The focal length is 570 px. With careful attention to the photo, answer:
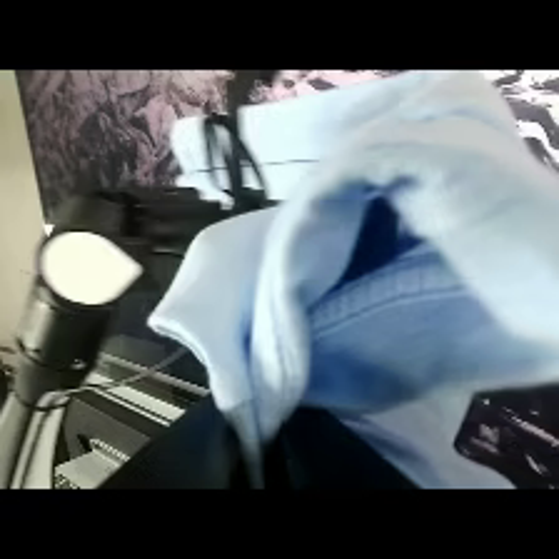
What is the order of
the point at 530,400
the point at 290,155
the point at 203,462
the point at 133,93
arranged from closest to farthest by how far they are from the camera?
the point at 203,462 < the point at 530,400 < the point at 290,155 < the point at 133,93

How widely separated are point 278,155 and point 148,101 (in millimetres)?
232

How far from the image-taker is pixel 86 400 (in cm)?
101.5

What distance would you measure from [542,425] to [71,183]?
0.742m

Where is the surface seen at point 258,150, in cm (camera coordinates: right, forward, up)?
(1.2, 55.2, 15.2)

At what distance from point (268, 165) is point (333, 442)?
1.511 feet

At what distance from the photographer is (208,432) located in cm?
12.0

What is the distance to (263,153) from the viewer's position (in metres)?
0.547

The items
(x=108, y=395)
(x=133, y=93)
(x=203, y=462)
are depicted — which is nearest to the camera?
(x=203, y=462)

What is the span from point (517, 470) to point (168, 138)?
49.2cm

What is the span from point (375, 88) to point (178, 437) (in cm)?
39.7

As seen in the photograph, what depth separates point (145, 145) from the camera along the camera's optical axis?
0.708m

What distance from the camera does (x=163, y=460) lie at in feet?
0.352

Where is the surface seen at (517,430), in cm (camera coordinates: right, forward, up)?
(19.9, 42.2, -8.9)

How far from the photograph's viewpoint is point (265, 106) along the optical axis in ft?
1.755

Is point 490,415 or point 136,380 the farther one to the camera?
point 136,380

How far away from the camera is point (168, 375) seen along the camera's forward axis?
799 mm

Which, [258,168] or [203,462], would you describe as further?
[258,168]

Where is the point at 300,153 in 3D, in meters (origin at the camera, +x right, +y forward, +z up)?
(0.049, 0.514, 0.139)

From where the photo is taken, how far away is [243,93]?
555mm

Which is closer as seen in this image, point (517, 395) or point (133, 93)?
point (517, 395)

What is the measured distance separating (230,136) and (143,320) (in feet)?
1.086

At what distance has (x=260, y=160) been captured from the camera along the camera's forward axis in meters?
0.552
